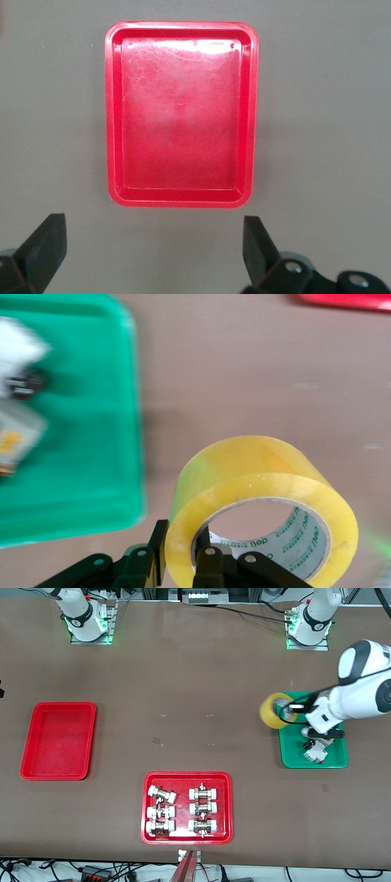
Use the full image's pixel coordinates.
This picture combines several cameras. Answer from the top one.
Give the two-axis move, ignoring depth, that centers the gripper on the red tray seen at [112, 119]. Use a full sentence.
Pointing the fingers straight at the red tray seen at [112, 119] calls for a shift of 10.1cm left and 0.4cm up.

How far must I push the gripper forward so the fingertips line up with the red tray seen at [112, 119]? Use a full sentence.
Projected onto the approach axis, the distance from the fingertips to the red tray seen at [112, 119] comes to 37.7cm.

